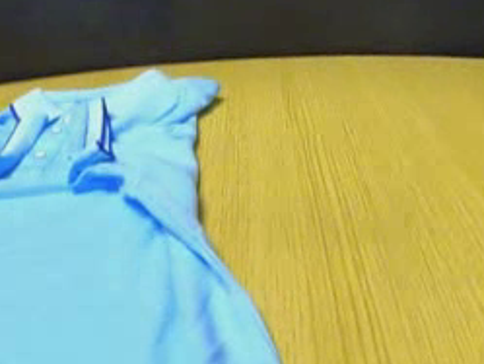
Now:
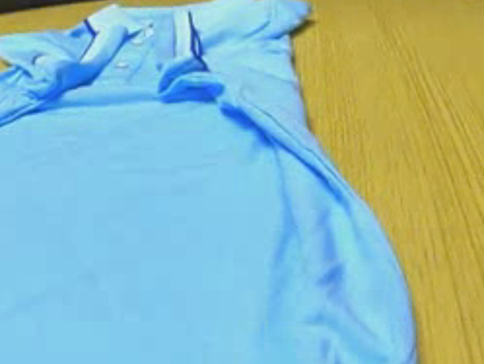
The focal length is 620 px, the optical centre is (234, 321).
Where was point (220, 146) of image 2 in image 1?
[119, 236]
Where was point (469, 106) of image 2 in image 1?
[354, 178]
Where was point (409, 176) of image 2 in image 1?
[286, 254]
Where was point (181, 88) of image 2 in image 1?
[88, 179]
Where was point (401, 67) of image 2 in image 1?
[296, 142]
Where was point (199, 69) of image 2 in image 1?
[105, 159]
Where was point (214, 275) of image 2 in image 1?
[105, 359]
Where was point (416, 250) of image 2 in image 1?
[285, 326]
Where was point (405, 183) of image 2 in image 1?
[282, 263]
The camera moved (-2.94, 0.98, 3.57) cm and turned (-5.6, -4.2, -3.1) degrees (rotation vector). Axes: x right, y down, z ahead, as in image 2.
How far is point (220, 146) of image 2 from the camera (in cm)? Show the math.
Match in image 1: (119, 236)
Lens distortion: too large to triangulate
Estimated depth ≈ 30.9 cm
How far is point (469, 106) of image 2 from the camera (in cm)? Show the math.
Match in image 1: (354, 178)
Lens distortion: too large to triangulate
Estimated depth ≈ 34.1 cm
